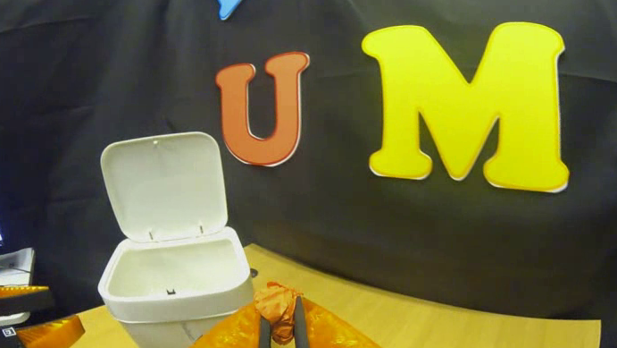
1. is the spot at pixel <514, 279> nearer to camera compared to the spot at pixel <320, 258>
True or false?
True.
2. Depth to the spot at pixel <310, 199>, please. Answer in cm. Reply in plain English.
I'd say 62.8 centimeters.
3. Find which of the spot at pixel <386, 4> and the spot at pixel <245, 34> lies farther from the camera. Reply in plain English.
The spot at pixel <245, 34> is deeper.
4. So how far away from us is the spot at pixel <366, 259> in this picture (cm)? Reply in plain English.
About 59.6 centimeters from the camera.
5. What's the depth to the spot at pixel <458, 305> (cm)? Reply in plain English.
The depth is 51.2 centimeters.
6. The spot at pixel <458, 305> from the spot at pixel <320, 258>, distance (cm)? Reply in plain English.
It comes to 36.9 centimeters.
